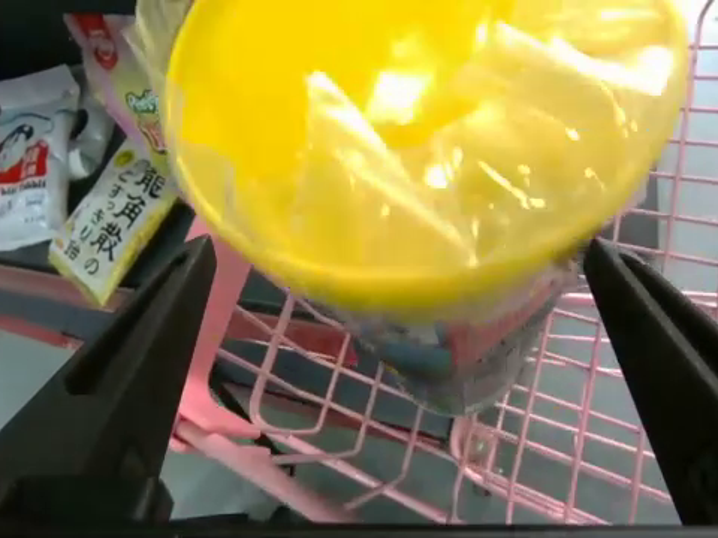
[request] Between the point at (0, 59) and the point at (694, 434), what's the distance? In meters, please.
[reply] 0.889 meters.
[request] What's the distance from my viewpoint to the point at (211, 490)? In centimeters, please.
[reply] 94.2 centimeters.
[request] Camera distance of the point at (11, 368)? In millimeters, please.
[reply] 1180 millimeters.
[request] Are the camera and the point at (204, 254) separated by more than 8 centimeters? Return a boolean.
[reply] True
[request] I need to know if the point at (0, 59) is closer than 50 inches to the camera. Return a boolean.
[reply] True
